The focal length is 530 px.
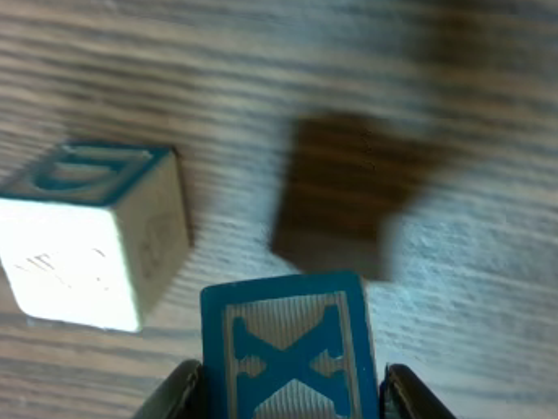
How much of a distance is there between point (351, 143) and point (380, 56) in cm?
1.9

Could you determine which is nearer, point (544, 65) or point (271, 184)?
point (544, 65)

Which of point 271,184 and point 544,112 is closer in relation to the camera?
point 544,112

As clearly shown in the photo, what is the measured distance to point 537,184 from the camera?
10.6cm

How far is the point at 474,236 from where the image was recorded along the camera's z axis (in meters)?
0.115

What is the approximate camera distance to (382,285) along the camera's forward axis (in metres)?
0.128

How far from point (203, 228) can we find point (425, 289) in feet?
0.185

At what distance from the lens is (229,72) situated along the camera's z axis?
11.0 centimetres

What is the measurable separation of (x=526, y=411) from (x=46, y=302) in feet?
0.399

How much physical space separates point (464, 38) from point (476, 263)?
0.167ft

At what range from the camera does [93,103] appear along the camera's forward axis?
0.122m

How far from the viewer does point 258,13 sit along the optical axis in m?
0.103

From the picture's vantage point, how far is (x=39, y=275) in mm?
111

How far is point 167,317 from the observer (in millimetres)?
152

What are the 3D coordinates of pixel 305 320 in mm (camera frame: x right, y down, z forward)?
(5, 20, 97)

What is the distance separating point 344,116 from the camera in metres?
0.109

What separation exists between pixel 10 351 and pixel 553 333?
167 millimetres

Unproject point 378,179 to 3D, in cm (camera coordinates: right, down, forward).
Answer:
(2.2, -0.7, 11.4)

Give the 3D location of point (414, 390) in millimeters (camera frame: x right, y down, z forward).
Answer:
(21, 28, 81)

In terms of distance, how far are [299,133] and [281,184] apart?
1.3 cm

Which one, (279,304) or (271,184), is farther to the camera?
(271,184)
